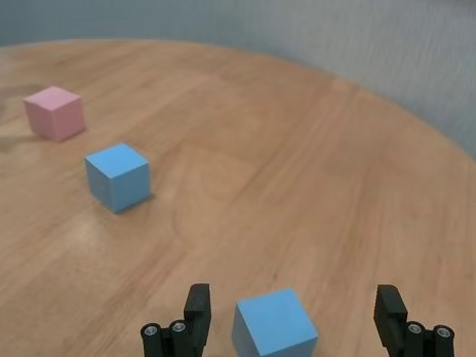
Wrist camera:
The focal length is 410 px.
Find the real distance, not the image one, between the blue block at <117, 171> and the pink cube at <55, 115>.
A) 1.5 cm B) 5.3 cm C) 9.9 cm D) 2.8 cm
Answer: C
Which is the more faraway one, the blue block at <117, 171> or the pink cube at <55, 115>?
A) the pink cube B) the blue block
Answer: A
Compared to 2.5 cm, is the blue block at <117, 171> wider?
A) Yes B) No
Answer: A
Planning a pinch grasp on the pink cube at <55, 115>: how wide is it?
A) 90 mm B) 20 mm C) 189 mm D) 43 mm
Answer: D
